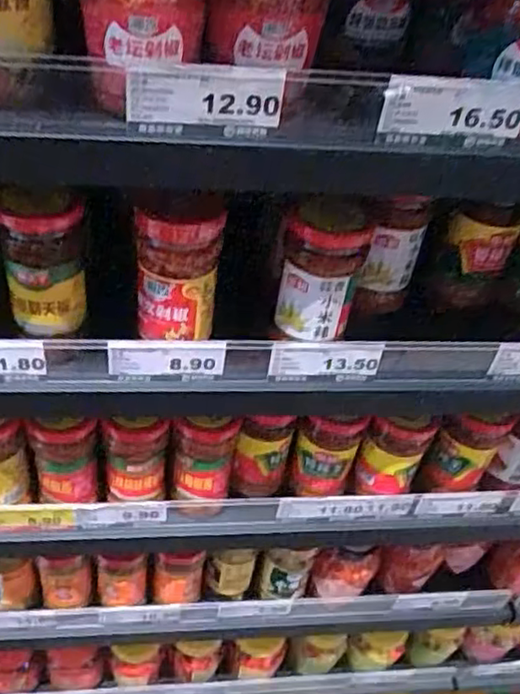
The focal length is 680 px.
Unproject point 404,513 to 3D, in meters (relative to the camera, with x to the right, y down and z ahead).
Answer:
(0.149, 0.172, 0.697)

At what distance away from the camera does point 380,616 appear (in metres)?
0.821

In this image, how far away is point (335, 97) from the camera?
0.413 m

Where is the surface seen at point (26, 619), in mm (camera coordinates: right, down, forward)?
(-272, 317, 746)

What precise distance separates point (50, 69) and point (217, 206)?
4.93 inches

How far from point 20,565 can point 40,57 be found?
1.805 ft

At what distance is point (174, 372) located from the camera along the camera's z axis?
1.741 feet

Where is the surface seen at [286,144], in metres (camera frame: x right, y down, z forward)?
(0.015, -0.117, 0.412)

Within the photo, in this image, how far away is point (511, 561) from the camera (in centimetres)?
81.7

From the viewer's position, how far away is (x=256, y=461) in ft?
2.170

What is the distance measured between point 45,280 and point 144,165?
125 millimetres

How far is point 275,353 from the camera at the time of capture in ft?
1.752

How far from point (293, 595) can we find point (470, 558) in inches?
8.91

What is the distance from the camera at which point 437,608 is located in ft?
2.722

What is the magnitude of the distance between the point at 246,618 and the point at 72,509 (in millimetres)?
295

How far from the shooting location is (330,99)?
413mm

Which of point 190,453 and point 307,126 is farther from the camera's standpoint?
point 190,453

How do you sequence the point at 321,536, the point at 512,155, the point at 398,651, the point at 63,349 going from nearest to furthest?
the point at 512,155 → the point at 63,349 → the point at 321,536 → the point at 398,651

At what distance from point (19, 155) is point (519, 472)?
0.568m

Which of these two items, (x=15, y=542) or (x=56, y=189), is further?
(x=15, y=542)

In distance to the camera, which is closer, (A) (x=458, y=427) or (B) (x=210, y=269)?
(B) (x=210, y=269)

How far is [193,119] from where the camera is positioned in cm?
40.6

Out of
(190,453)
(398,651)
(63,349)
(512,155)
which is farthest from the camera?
(398,651)
